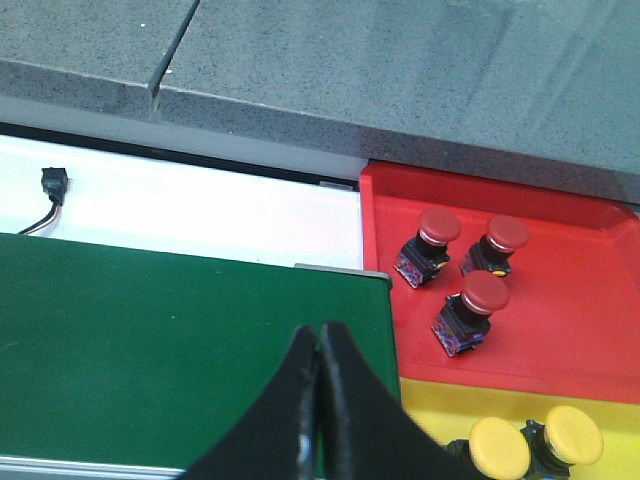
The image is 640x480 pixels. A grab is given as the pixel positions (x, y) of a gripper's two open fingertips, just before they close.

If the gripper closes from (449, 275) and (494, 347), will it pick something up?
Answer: Yes

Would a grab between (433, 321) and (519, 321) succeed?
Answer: Yes

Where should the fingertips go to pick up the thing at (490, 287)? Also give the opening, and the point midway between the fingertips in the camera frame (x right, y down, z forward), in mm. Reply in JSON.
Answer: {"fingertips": [[441, 288], [504, 332]], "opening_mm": 59, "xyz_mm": [128, 67, 407]}

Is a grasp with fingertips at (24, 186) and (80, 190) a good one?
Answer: Yes

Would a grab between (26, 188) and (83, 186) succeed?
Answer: Yes

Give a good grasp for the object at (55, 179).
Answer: [[30, 188], [81, 184]]

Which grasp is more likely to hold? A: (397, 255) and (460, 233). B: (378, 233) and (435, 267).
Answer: A

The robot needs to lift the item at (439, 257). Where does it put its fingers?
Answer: [[400, 229], [459, 259]]

